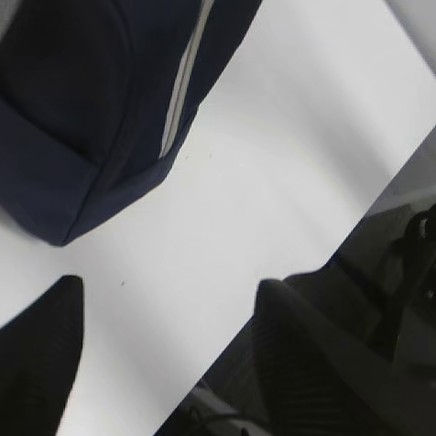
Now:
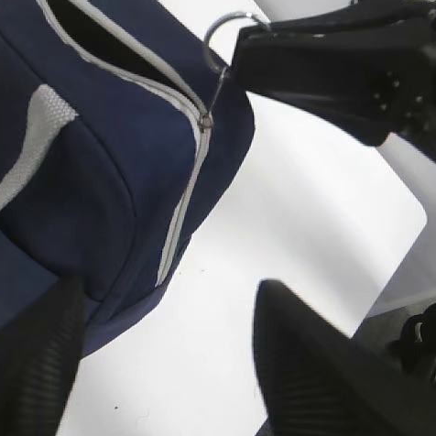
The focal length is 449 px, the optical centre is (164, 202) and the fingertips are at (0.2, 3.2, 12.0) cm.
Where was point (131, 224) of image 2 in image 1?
[127, 65]
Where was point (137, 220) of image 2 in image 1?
[134, 63]
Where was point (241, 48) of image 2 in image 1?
out of view
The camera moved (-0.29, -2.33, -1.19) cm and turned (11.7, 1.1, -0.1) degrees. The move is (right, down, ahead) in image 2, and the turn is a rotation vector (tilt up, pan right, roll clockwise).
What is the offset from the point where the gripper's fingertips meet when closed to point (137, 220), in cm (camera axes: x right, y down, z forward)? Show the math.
Match in image 1: (134, 63)
Lens distortion: small
Without the rotation = (134, 63) rotated by (-11.7, -1.1, 0.1) degrees = (127, 159)
Shift in y = 159 − 220 = -61 px
Pixels from centre = 159 − 202 = -43 px
Depth = (focal length × move down − pixels from centre × move ahead) / shift = (449 × (-2.33) − (-43) × (-1.19)) / (-61) = (-1046.17 − 51.17) / (-61) = -1097.34 / (-61) = 18.0 cm
Right of the camera = (x − centre x) × depth / focal length = (137 − 164) × 18.0 / 449 = -1.1 cm
Down from the camera = (y − centre y) × depth / focal length = (220 − 202) × 18.0 / 449 = 0.7 cm
From the fingertips = (right, down, depth) − fingertips = (-1.1, 0.7, 18.0) − (0.2, 3.2, 12.0) = (-1.3, -2.5, 6.0) cm
Between the fingers? no
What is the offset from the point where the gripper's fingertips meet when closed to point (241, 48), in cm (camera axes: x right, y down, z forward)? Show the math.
Match in image 1: out of view, so can't triangulate
Depth by eye ≈ 18.8 cm
Right of the camera = (x − centre x) × depth / focal length = (241 − 164) × 18.8 / 449 = 3.2 cm
Down from the camera = (y − centre y) × depth / focal length = (48 − 202) × 18.8 / 449 = -6.4 cm
From the fingertips = (right, down, depth) − fingertips = (3.2, -6.4, 18.8) − (0.2, 3.2, 12.0) = (3.0, -9.6, 6.8) cm
Between the fingers? no
